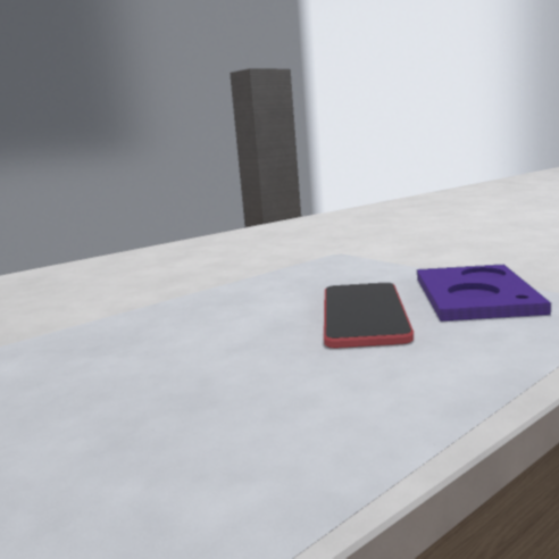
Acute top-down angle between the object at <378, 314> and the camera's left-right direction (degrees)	85 degrees
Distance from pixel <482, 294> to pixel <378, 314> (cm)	11 cm
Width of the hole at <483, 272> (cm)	4 cm
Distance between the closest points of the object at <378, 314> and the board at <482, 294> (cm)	3 cm
